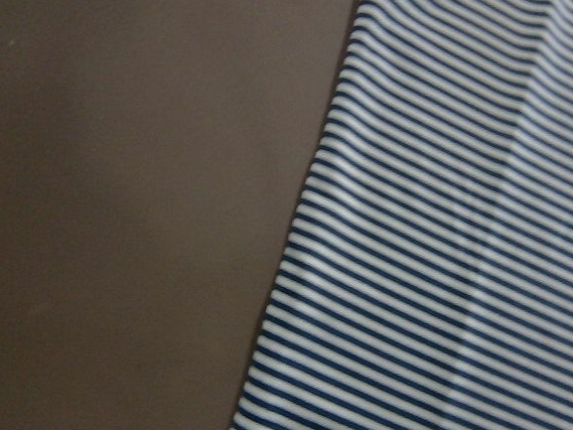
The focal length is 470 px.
viewer distance to the surface at (1, 217) (millimetres) ... 182
viewer distance to the surface at (206, 99) (millimetres) ... 197
viewer distance to the surface at (287, 132) (millimetres) ... 201
viewer distance to the surface at (346, 405) (millimetres) ... 192
viewer distance to the surface at (198, 429) (millimetres) ... 185
